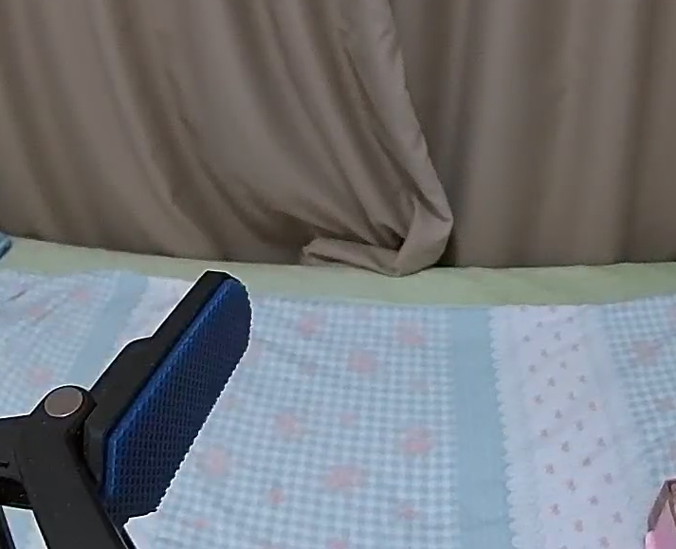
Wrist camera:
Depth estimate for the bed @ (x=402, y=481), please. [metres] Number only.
0.743

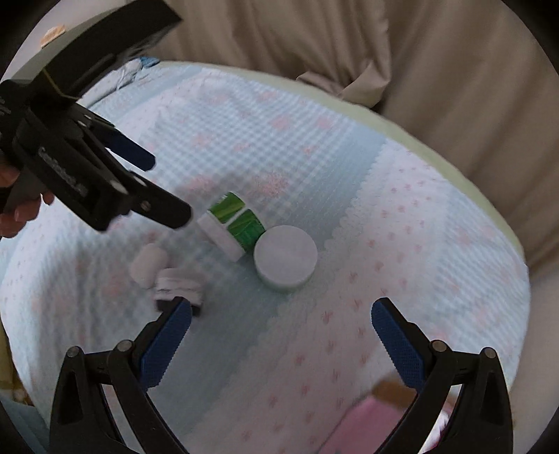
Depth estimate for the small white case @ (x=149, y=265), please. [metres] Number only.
0.234

